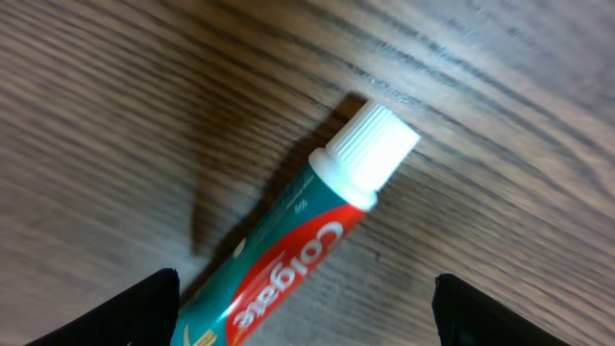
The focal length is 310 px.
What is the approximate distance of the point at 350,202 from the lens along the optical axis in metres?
0.081

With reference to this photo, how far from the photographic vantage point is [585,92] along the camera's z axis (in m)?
0.090

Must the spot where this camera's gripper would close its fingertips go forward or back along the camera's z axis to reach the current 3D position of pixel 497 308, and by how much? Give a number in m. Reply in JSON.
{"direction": "back", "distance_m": 0.026}

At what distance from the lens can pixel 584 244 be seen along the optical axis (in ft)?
0.348

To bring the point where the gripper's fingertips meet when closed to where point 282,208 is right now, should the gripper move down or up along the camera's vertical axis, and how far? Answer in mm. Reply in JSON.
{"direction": "up", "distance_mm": 24}

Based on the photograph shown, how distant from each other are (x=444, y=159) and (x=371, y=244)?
3.7cm

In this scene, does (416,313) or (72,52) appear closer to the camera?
(72,52)

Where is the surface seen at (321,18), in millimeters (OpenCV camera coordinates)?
(3, -42, 84)

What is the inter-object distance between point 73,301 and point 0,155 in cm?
5.8

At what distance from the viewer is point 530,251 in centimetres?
10.7

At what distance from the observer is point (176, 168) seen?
99 millimetres

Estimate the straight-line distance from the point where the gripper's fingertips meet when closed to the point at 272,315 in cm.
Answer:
3.2

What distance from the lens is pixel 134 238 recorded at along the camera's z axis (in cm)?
10.7

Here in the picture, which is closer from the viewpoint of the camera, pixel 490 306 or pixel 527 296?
pixel 490 306

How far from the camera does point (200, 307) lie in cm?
9.6

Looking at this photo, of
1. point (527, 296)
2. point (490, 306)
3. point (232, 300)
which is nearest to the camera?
point (490, 306)

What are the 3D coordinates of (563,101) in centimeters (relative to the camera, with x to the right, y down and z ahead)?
(7.5, -2.1, 9.0)

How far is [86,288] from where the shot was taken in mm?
114

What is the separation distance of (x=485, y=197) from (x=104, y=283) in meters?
0.137

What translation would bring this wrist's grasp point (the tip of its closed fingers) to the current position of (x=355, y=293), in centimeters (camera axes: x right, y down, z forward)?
(1.8, 1.0, 1.8)

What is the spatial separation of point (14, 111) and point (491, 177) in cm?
14.8

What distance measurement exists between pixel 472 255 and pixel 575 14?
7.7cm

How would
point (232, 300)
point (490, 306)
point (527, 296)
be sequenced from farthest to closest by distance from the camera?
point (527, 296) → point (232, 300) → point (490, 306)

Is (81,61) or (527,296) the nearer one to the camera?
(81,61)

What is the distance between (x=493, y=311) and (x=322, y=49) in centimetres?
7.7

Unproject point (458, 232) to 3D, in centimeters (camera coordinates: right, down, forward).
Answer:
(5.1, 2.0, 10.5)

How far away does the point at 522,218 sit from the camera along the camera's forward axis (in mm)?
103
